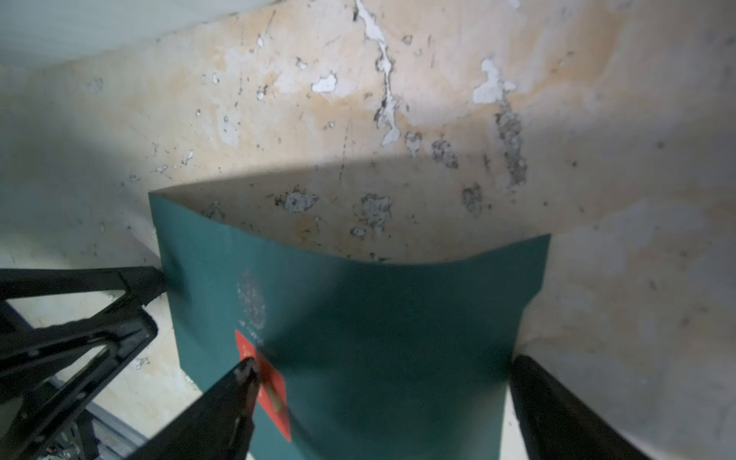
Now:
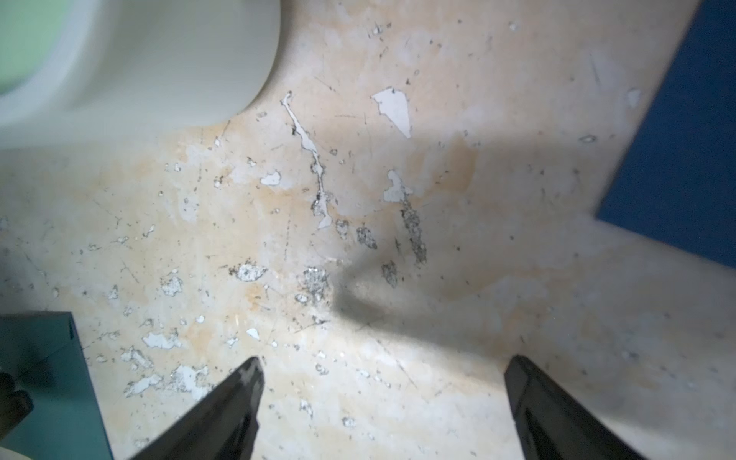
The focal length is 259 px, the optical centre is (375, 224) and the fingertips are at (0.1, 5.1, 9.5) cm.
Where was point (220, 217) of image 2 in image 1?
[264, 138]
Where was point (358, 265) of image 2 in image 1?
[432, 190]
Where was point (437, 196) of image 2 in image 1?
[551, 91]
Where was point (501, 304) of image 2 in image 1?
[628, 237]
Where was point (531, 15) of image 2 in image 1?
out of view
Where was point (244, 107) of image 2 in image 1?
out of view
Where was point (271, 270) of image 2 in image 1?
[322, 199]
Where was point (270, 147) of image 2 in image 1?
[324, 42]
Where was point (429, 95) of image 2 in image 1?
out of view
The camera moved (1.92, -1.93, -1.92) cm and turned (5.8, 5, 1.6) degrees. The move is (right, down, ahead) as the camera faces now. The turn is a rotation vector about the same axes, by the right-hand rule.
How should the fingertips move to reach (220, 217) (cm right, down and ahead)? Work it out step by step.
Same point in image 1: (264, 138)
Lens distortion: small
Without the rotation = (264, 138) rotated by (-5.8, -5, -1.6) degrees = (238, 167)
Shift in y = 167 - 217 = -50 px
Pixels from centre = 167 - 224 = -57 px
Depth = (focal length * move down - pixels from centre * move ahead) / shift = (259 * (-1.93) - (-57) * (-1.92)) / (-50) = (-499.87 - 109.44) / (-50) = -609.31 / (-50) = 12.2 cm
Right of the camera = (x - centre x) * depth / focal length = (220 - 375) * 12.2 / 259 = -7.3 cm
Down from the camera = (y - centre y) * depth / focal length = (217 - 224) * 12.2 / 259 = -0.3 cm
From the fingertips = (right, down, depth) - fingertips = (-7.3, -0.3, 12.2) - (0.1, 5.1, 9.5) = (-7.4, -5.4, 2.7) cm
Between the fingers? no
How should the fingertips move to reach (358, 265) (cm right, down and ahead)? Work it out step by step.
Same point in image 1: (432, 190)
Lens distortion: small
Without the rotation = (432, 190) rotated by (-5.8, -5, -1.6) degrees = (408, 216)
Shift in x = 408 - 358 = 50 px
Pixels from centre = 408 - 375 = 33 px
Depth = (focal length * move right - pixels from centre * move ahead) / shift = (259 * 1.92 - 33 * (-1.92)) / 50 = (497.28 - (-63.36)) / 50 = 560.64 / 50 = 11.2 cm
Right of the camera = (x - centre x) * depth / focal length = (358 - 375) * 11.2 / 259 = -0.7 cm
Down from the camera = (y - centre y) * depth / focal length = (265 - 224) * 11.2 / 259 = 1.8 cm
From the fingertips = (right, down, depth) - fingertips = (-0.7, 1.8, 11.2) - (0.1, 5.1, 9.5) = (-0.8, -3.3, 1.7) cm
Between the fingers? no
